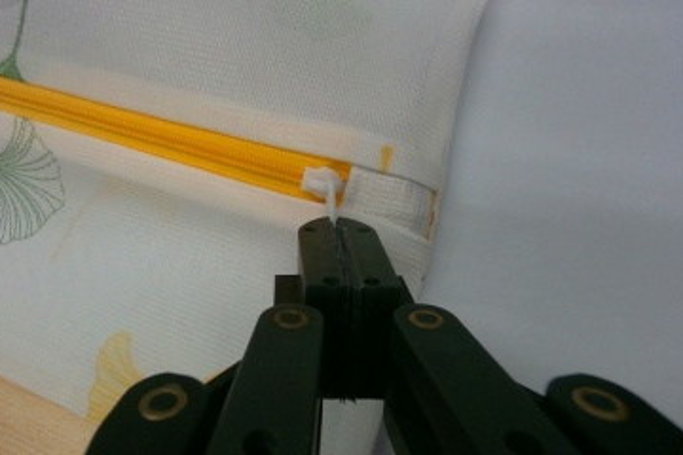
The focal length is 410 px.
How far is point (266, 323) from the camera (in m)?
0.07
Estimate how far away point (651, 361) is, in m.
0.11
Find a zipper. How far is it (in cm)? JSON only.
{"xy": [268, 165], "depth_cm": 12.9}
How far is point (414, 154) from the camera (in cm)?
10.8
